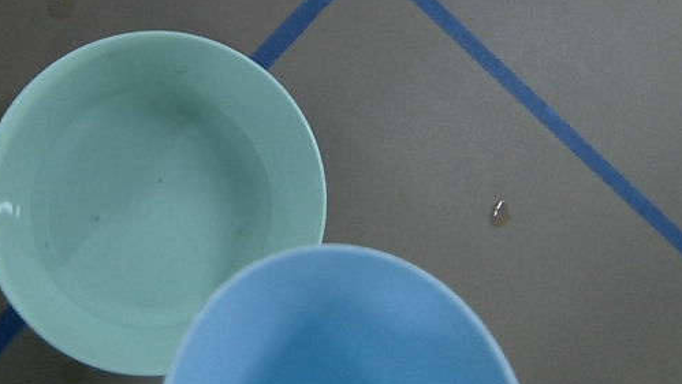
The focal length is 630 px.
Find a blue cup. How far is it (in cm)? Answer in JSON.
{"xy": [279, 360], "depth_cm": 15.4}
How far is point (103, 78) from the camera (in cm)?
24.3
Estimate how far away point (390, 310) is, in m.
0.146
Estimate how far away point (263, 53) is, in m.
0.292
